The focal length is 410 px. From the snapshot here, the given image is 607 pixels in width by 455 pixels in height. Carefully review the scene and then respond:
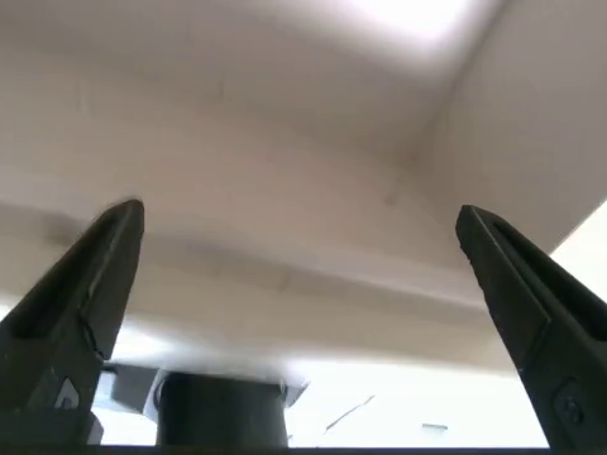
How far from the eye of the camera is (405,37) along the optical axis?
244 millimetres

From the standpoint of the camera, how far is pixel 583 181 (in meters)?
0.175

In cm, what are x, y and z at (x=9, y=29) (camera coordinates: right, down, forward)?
(-16.1, -10.9, 21.4)

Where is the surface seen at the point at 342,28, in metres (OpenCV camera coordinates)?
(0.022, -0.114, 0.238)

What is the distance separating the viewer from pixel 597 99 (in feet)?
0.572

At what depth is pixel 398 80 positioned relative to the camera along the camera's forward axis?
26.1 centimetres

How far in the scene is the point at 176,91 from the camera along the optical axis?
247 mm

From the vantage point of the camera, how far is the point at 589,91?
0.178 m

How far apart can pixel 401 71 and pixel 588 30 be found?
0.317ft

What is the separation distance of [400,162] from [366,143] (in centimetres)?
2.8

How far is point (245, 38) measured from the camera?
234 mm

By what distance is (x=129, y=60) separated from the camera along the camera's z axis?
0.233 m

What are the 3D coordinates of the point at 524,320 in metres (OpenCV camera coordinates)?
(0.054, 0.023, 0.106)

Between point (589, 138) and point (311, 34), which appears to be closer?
point (589, 138)

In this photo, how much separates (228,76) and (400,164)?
131 millimetres

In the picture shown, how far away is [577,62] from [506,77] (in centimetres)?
3.8

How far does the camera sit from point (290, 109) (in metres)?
0.266

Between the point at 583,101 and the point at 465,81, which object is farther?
the point at 465,81

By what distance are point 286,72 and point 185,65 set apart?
6.0 cm

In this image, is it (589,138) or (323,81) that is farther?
(323,81)

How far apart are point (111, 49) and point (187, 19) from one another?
0.158 feet
